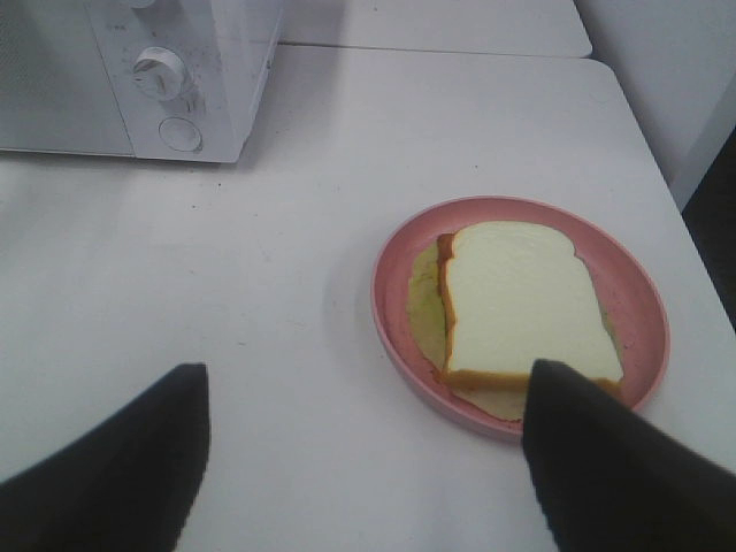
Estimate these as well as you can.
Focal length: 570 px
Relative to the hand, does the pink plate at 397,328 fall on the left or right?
right
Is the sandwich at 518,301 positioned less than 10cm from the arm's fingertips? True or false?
False
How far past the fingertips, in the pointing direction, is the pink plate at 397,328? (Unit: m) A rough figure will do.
0.26
